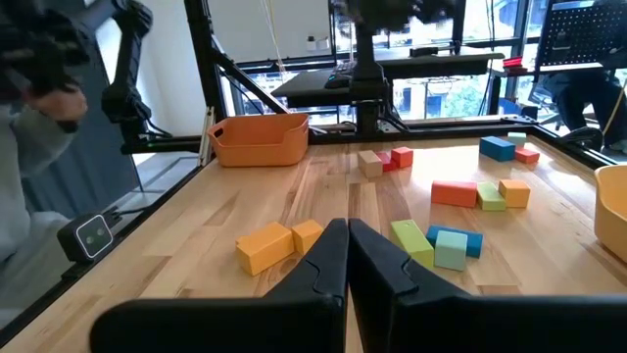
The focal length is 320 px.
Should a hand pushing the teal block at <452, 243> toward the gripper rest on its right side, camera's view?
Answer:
yes
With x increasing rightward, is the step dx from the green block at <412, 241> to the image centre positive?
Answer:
no
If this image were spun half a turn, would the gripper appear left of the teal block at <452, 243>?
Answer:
no
